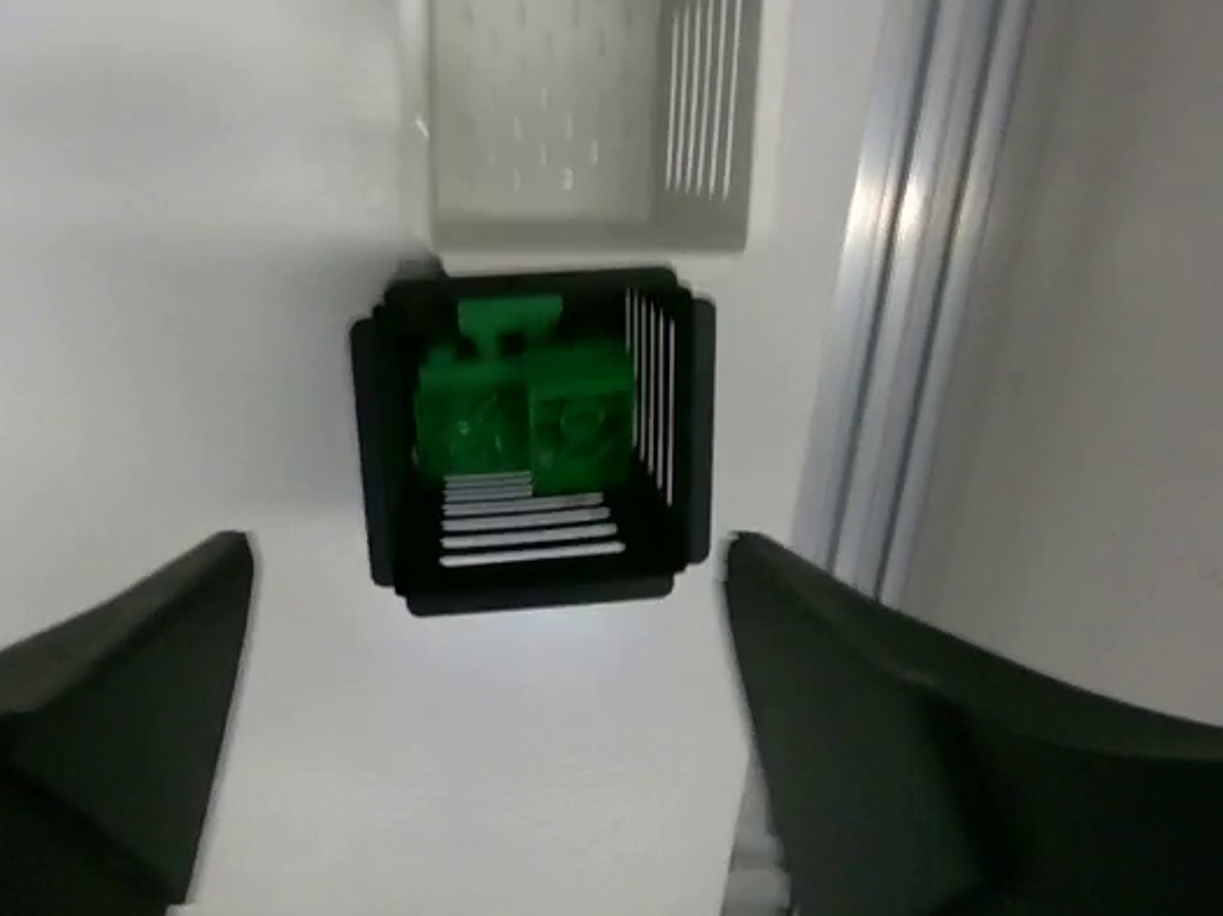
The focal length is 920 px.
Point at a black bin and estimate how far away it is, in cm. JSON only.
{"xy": [649, 524], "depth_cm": 25.9}
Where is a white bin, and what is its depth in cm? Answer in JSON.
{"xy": [591, 84], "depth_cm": 29.8}
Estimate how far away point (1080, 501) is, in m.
0.304
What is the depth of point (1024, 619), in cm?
32.9
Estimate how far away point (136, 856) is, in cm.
10.1
